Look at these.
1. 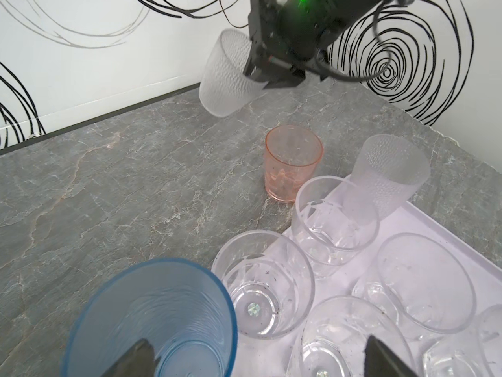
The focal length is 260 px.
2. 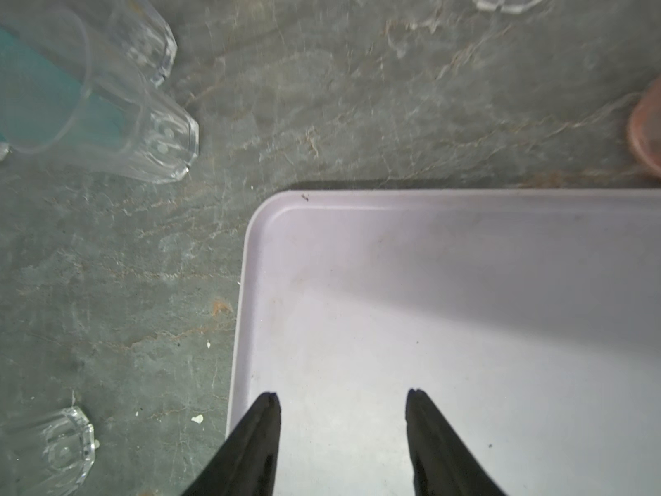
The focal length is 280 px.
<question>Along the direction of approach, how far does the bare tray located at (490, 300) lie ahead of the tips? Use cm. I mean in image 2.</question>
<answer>7.0</answer>
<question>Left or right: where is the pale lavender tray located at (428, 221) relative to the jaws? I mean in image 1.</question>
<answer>right</answer>
